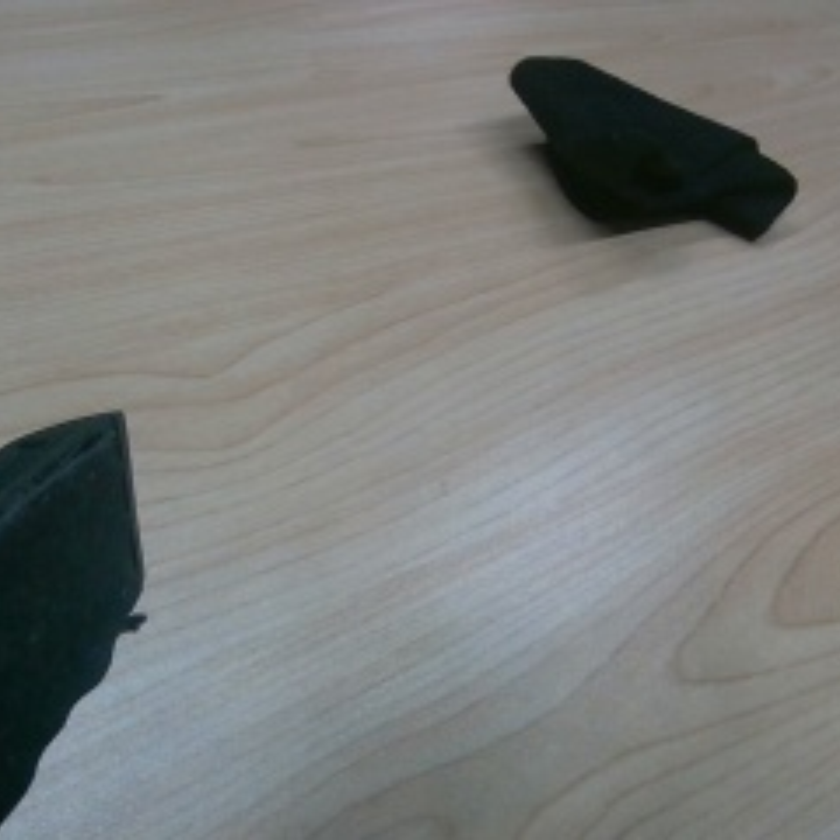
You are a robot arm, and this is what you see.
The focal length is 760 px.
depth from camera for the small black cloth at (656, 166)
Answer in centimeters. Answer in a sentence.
The depth is 23.8 centimetres.
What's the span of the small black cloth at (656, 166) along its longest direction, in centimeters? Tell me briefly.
About 9.1 centimetres, I think.
